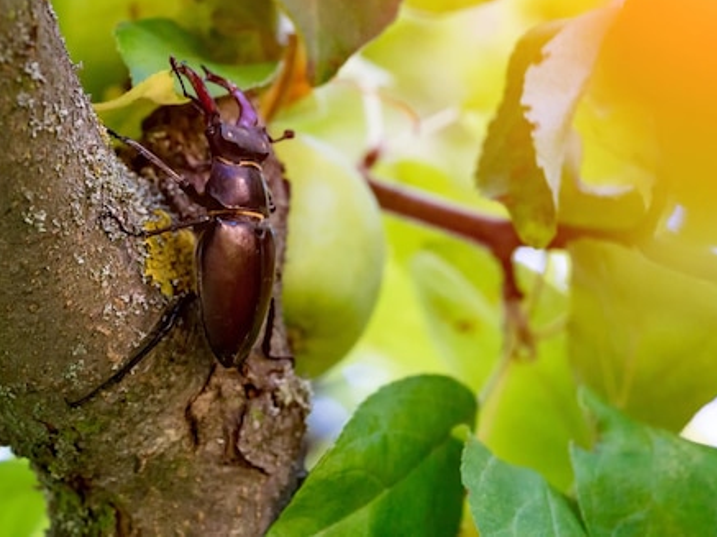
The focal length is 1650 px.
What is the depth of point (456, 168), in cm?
49.0
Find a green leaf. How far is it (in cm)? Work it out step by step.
Pixel: (538, 122)
Edge pixels: (517, 232), (566, 20)
Apparent size = √((566 − 517)² + (232 − 20)²) = 218 px
True size ≈ 4.4 cm
Distance from the camera = focal length × true size / apparent size = 1650 × 4.4 / 218 = 33.3 cm
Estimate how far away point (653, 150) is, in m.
0.367
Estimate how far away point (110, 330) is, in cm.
29.0
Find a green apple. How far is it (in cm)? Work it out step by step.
Pixel: (328, 253)
Edge pixels: (327, 145), (330, 367)
Apparent size = √((330 − 327)² + (367 − 145)²) = 222 px
True size ≈ 4.9 cm
Distance from the camera = focal length × true size / apparent size = 1650 × 4.9 / 222 = 36.4 cm
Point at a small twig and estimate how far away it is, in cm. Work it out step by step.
Pixel: (483, 237)
Edge pixels: (365, 174), (627, 240)
Apparent size = √((627 − 365)² + (240 − 174)²) = 270 px
True size ≈ 6.9 cm
Distance from the camera = focal length × true size / apparent size = 1650 × 6.9 / 270 = 42.2 cm
